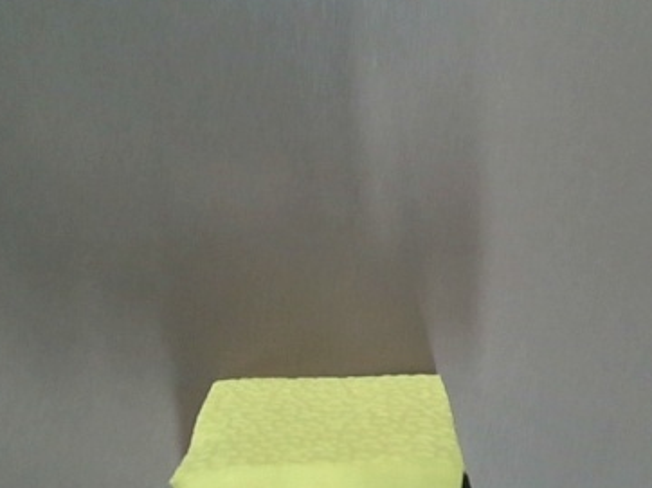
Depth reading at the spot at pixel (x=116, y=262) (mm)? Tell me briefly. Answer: The spot at pixel (x=116, y=262) has a depth from the camera of 183 mm.
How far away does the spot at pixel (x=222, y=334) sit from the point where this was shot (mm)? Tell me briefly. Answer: The spot at pixel (x=222, y=334) appears at a camera distance of 186 mm.
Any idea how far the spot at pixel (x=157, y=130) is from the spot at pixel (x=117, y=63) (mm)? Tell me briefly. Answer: The distance from the spot at pixel (x=157, y=130) to the spot at pixel (x=117, y=63) is 19 mm.
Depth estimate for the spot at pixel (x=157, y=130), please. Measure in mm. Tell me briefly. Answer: Along the camera's viewing axis, the spot at pixel (x=157, y=130) is 180 mm out.
